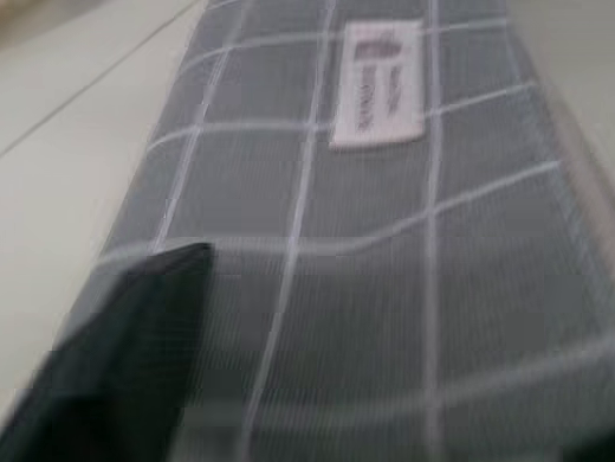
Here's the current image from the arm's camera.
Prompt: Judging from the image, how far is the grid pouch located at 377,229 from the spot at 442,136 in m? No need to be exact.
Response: Roughly 0.03 m in a straight line.

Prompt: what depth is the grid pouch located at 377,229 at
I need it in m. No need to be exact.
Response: 0.10 m.

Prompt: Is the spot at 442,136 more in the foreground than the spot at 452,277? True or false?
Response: False

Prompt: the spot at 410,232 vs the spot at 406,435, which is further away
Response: the spot at 410,232

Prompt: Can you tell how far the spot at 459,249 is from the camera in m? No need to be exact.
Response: Estimated at 0.09 m.

